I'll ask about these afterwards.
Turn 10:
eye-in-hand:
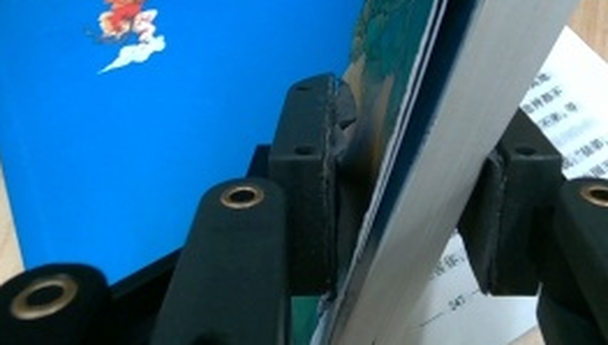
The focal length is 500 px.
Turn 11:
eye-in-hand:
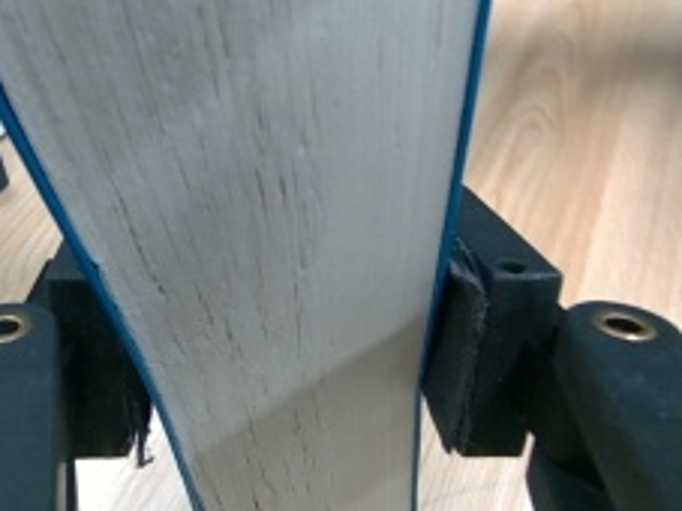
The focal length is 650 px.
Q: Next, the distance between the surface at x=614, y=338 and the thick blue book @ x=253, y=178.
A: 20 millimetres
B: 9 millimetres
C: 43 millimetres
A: C
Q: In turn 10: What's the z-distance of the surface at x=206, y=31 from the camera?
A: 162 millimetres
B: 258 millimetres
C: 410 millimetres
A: A
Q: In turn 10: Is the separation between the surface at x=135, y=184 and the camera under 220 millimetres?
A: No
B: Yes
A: B
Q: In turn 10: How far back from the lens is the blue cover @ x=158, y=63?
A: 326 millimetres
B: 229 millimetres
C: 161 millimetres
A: C
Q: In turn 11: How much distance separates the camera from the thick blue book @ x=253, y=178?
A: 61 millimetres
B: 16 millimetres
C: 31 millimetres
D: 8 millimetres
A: A
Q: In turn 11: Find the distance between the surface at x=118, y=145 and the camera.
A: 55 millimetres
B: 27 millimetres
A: A
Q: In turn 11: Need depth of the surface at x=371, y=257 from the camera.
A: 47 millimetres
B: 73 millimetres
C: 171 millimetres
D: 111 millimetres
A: B
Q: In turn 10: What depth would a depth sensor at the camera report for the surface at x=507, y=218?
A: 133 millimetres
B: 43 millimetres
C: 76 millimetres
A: C
